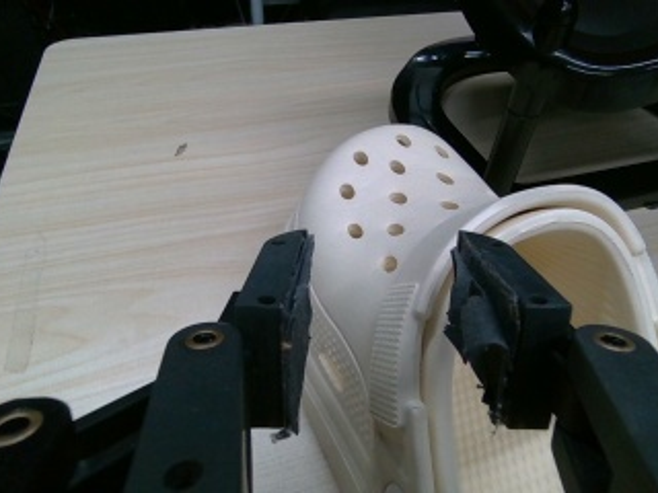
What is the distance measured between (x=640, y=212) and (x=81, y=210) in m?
0.35

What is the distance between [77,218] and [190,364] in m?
0.24

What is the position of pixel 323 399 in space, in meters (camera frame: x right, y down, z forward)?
(-0.002, 0.058, 0.169)

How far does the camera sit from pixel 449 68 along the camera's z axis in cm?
38.4

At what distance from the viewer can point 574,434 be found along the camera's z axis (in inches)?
2.76

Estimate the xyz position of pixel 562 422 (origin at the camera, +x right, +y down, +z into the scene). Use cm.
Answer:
(3.9, 3.0, 7.3)

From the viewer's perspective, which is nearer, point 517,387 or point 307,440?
point 517,387

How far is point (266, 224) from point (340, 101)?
0.16 metres

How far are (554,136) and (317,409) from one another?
28.3cm

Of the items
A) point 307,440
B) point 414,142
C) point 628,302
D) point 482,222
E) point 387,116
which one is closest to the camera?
point 482,222

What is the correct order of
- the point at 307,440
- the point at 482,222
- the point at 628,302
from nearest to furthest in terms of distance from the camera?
the point at 482,222
the point at 628,302
the point at 307,440

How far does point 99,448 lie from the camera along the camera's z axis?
0.218 ft

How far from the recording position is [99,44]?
43.6cm

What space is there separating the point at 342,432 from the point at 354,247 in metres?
0.07

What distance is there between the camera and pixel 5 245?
0.25 meters

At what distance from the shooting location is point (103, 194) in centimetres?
28.2

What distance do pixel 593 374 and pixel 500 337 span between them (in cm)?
1.8

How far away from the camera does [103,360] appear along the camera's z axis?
0.20 m

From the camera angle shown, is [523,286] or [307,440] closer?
[523,286]

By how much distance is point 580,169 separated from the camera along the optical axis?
308 mm

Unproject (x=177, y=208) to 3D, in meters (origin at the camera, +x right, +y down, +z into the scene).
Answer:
(-0.091, -0.023, 0.274)

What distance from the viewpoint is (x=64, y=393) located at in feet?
0.63

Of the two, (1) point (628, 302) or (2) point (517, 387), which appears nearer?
(2) point (517, 387)
